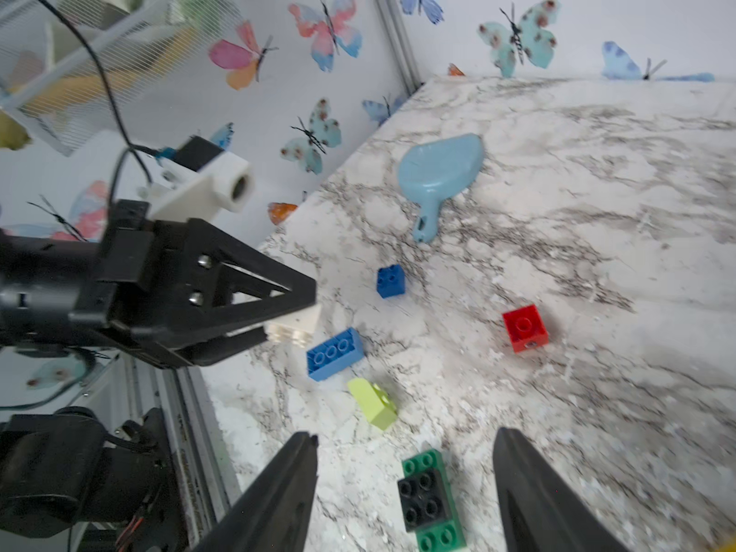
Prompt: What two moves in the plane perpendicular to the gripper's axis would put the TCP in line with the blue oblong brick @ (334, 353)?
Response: To line the gripper up with the blue oblong brick @ (334, 353) in its own frame, it should move 0.074 meters left and 0.145 meters down.

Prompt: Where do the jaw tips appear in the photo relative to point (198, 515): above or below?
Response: In the photo, the jaw tips are above point (198, 515).

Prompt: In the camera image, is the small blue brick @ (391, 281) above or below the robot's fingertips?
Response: The small blue brick @ (391, 281) appears above the robot's fingertips in the camera image.

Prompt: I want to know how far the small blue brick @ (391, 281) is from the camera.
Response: The camera is 0.381 meters from the small blue brick @ (391, 281).

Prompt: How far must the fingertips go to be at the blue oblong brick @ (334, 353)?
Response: The blue oblong brick @ (334, 353) is 0.270 meters away.

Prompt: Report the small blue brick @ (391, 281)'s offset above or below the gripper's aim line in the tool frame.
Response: The up/down offset of the small blue brick @ (391, 281) from the tool axis, in the gripper's frame, is 0.089 meters down.

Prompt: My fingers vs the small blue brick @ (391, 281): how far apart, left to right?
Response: About 0.010 meters left.

